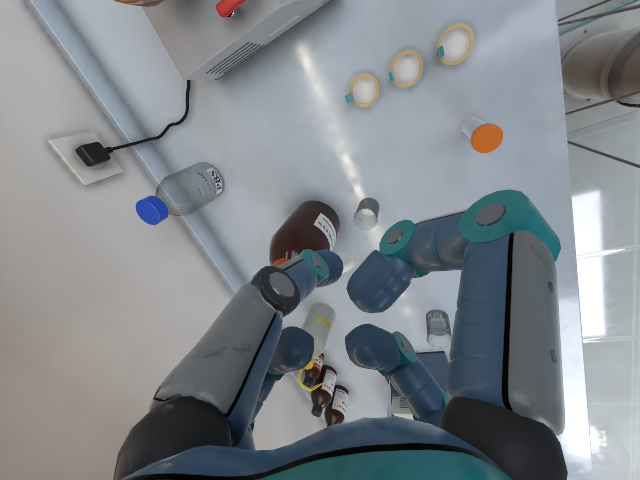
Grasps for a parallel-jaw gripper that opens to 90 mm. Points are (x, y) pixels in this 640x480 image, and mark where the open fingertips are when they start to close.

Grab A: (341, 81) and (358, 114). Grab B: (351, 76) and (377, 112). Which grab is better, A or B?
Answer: A

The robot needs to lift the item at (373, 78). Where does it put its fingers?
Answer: [[346, 108], [382, 75]]

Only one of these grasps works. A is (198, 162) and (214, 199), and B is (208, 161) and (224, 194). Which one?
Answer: B

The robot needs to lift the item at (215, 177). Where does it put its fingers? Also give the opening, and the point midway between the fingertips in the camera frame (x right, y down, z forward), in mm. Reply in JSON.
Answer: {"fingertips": [[210, 158], [228, 195]], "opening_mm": 88, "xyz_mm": [-224, -140, 611]}

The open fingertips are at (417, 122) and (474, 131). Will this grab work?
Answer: No

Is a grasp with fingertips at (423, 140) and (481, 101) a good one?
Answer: No

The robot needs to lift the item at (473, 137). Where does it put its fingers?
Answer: [[464, 151], [500, 116]]

